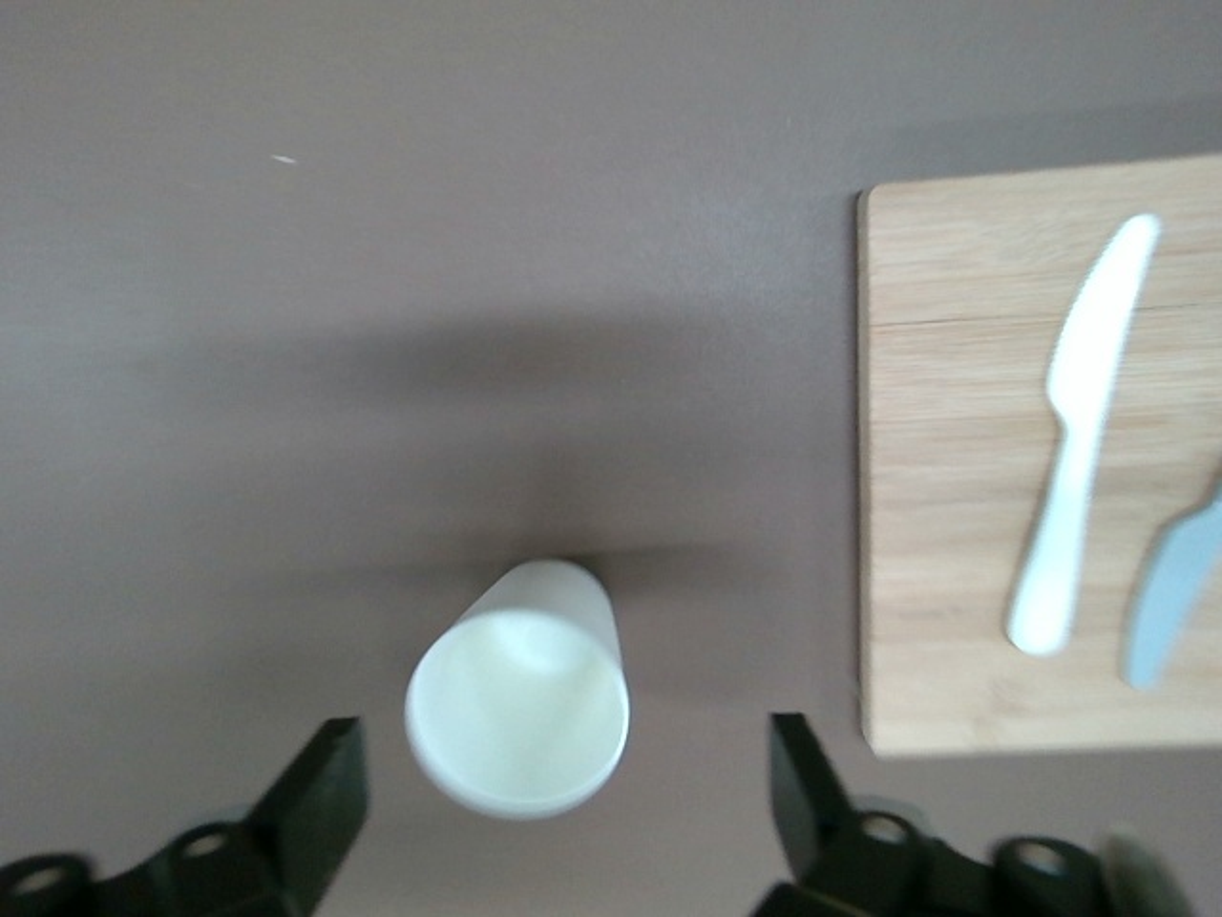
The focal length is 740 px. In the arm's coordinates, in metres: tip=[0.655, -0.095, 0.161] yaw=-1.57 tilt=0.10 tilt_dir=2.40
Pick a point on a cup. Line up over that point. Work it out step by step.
Cup: at (516, 707)
Where the gripper would land: (611, 528)
Error right in the image ~ -0.038 m
Error up in the image ~ -0.066 m
Image right, in the arm's axes = (cos(yaw), sin(yaw)) = (cos(-1.57), sin(-1.57)) = (0.001, -1.000)
Image up, in the arm's axes = (-sin(yaw), cos(yaw)) = (1.000, 0.001)
Move = error right * image right + error up * image up = -0.038 * (0.001, -1.000) + (-0.066) * (1.000, 0.001) = (-0.066, 0.038) m
Goal = tip + move = (0.655, -0.095) + (-0.066, 0.038) = (0.589, -0.057) m
Distance to move = sqrt((-0.066)**2 + 0.038**2) = 0.076 m
Lined up to begin with (within 0.02 m)? 0.076 >= 0.02, so no
